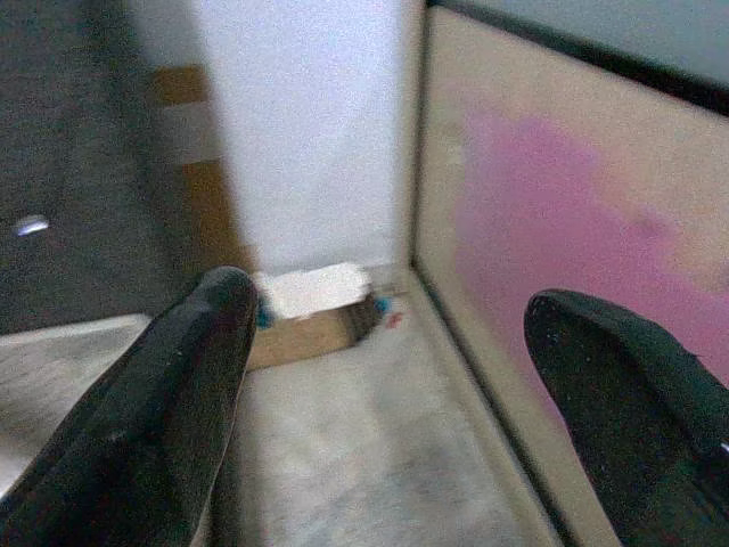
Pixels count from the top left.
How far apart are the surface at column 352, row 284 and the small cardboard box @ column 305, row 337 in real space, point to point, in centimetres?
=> 17 cm.
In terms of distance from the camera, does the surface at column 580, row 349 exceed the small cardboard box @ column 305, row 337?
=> No.
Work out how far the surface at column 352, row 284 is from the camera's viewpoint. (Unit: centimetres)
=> 104 cm.
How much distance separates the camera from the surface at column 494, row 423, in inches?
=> 29 in.
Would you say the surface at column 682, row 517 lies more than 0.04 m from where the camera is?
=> Yes.
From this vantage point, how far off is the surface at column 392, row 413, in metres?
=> 0.87 m.
